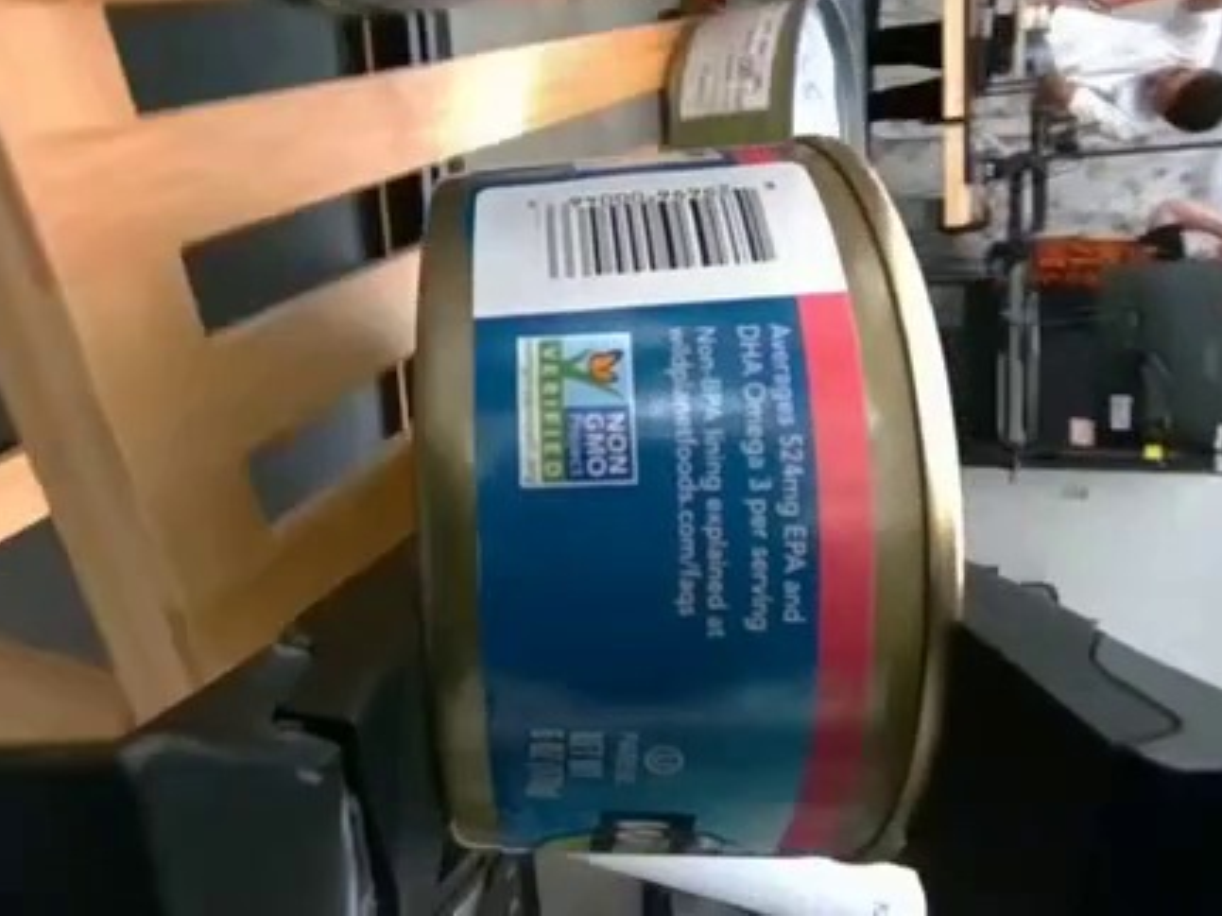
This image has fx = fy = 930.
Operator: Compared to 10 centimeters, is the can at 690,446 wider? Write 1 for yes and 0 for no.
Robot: 0
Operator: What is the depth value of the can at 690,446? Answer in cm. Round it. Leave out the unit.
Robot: 8
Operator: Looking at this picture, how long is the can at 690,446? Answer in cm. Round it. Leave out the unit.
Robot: 7
